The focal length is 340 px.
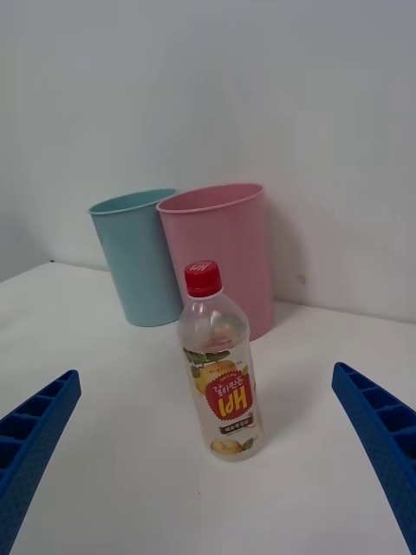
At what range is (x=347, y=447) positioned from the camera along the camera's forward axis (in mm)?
343

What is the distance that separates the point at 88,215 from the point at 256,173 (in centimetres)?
50.7

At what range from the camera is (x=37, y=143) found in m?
0.883

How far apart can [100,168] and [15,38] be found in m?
0.350

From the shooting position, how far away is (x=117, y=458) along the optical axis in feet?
1.253

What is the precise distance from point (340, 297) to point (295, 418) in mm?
247

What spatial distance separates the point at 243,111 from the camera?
0.524m

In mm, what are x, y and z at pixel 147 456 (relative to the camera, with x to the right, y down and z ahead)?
(-63, 197, 377)

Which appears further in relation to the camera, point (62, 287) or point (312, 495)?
point (62, 287)

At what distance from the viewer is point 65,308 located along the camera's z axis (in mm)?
776

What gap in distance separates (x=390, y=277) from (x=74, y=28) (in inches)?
28.65

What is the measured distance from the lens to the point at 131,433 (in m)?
0.411

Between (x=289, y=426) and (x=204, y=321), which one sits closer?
(x=204, y=321)

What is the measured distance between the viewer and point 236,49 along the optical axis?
0.491 m

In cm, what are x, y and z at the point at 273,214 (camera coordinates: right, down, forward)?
(11.5, -10.9, 56.9)

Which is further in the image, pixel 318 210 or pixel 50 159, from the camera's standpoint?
pixel 50 159

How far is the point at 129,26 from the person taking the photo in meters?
0.577

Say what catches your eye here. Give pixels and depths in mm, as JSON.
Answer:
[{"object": "bottle", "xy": [220, 364], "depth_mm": 303}]
